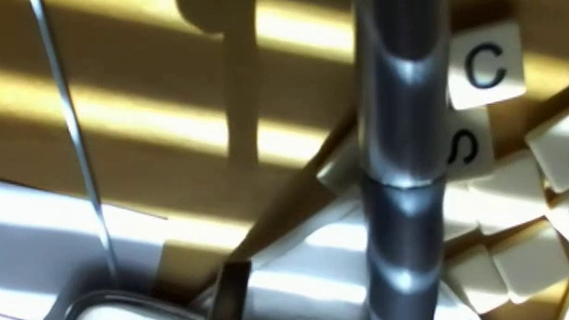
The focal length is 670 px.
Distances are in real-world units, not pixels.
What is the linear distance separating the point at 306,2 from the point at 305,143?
1.35 inches

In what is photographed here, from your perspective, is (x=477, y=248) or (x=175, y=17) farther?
(x=477, y=248)

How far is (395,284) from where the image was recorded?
0.15 metres

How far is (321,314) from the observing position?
18.1 centimetres

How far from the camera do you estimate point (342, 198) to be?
0.543 feet

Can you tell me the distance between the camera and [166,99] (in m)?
0.17

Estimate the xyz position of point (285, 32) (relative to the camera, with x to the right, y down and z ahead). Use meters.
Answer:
(0.000, -0.030, 0.161)

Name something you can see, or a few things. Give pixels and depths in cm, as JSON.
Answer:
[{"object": "metal shaft", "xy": [402, 51], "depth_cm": 12.7}]

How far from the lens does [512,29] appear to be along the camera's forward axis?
160 millimetres

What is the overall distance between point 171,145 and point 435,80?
70mm

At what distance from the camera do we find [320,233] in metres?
0.17

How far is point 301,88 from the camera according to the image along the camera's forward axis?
16.6 cm

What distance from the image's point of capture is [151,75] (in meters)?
0.16

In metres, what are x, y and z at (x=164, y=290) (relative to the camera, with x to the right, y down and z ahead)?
(-0.032, 0.035, 0.181)

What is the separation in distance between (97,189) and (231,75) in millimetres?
45

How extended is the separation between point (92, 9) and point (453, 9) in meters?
0.08
